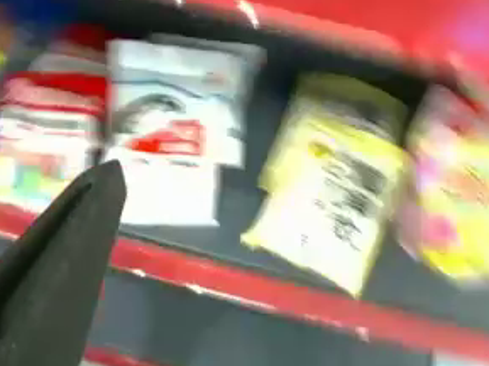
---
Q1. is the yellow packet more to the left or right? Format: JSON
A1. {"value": "right"}

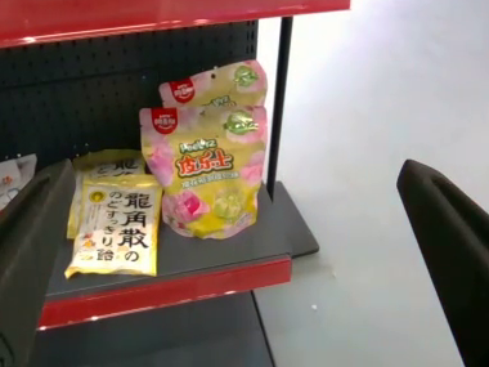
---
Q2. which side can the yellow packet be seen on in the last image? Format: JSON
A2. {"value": "left"}

